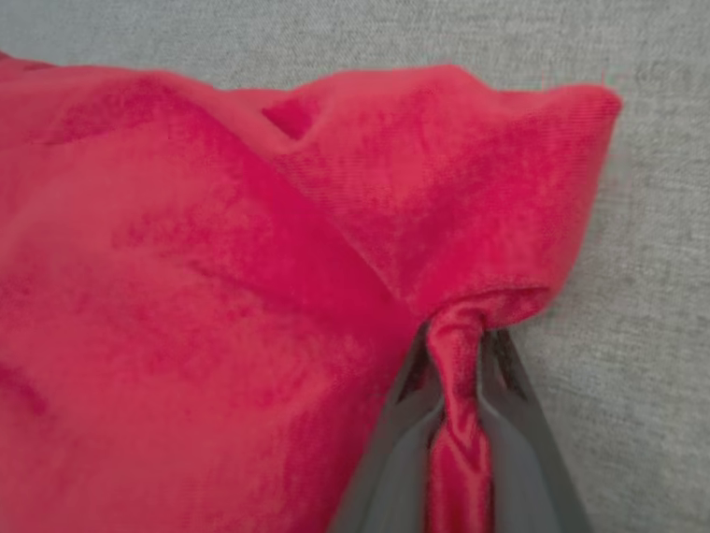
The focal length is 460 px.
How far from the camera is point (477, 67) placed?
116 mm

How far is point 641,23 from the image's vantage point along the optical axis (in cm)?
9.8

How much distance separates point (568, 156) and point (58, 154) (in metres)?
0.136

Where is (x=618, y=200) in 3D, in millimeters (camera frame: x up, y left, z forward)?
(14, -56, 90)

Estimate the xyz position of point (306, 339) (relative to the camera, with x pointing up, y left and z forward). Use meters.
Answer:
(-0.016, 0.010, 0.107)

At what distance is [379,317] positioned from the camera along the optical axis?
10.4cm

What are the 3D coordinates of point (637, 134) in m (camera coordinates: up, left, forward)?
(0.029, -0.061, 0.092)

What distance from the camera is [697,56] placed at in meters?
0.090

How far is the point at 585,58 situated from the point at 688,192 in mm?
42

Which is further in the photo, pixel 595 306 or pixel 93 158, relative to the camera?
pixel 93 158

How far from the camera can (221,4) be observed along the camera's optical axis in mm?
175

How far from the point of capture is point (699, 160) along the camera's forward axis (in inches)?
3.31

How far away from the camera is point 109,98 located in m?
0.134

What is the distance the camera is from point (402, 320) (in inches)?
3.95

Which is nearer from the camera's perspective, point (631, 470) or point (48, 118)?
point (631, 470)

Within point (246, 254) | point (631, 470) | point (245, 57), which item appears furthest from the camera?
point (245, 57)

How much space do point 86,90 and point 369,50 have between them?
75mm

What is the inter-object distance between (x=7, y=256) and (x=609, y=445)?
0.164 m

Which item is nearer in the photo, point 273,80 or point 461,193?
point 461,193

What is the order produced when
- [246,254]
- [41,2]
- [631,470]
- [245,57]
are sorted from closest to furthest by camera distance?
[631,470] → [246,254] → [245,57] → [41,2]

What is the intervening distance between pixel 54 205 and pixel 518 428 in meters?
0.133

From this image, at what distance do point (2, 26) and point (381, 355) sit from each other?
0.896 ft

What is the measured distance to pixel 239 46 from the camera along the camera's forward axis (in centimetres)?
16.2
